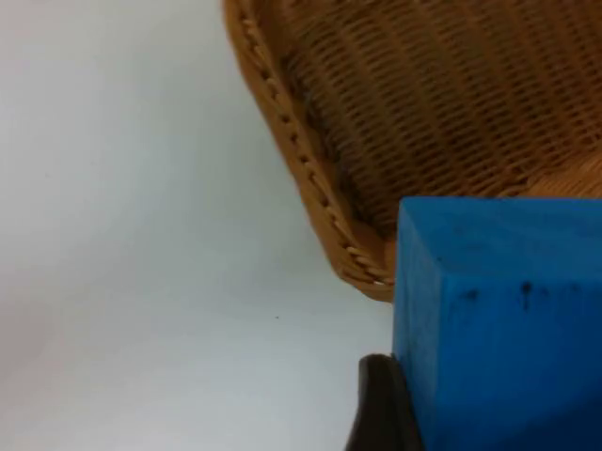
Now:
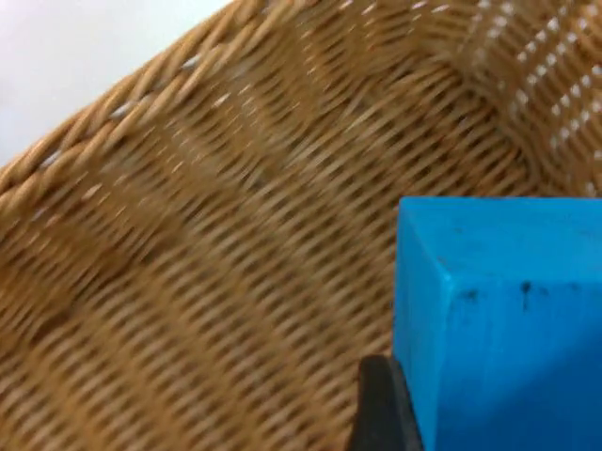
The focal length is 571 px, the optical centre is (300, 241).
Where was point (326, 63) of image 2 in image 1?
out of view
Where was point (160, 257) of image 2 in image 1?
out of view
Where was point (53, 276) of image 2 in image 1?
out of view
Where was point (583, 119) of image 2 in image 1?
out of view
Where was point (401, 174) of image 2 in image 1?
out of view
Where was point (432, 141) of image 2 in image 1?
out of view
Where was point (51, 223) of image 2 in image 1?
out of view
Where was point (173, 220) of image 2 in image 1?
out of view
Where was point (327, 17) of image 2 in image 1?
out of view
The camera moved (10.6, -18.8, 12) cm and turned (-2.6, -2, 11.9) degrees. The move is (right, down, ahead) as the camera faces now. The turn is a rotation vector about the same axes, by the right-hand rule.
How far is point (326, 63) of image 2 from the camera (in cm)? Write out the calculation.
Same point in image 1: out of view, so can't triangulate
Depth ≈ 19.5 cm
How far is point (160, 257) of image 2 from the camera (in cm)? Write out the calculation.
Same point in image 1: out of view, so can't triangulate
Depth ≈ 21.4 cm
